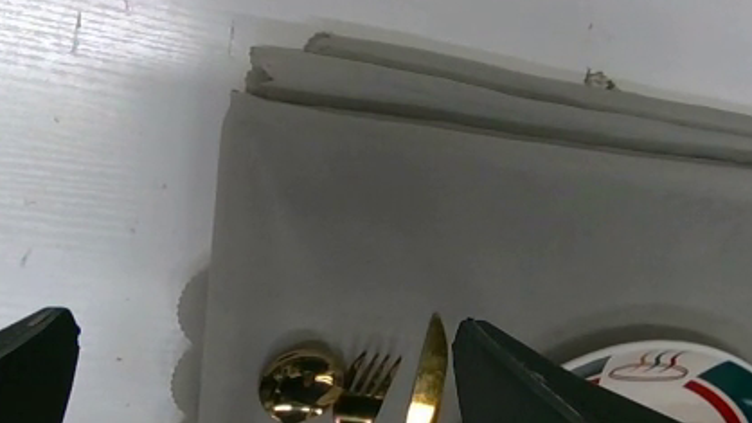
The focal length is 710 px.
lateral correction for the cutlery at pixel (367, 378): Right.
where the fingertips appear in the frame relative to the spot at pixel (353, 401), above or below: Above.
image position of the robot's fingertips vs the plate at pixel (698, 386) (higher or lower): Higher.
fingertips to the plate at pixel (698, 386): 11.8 inches.
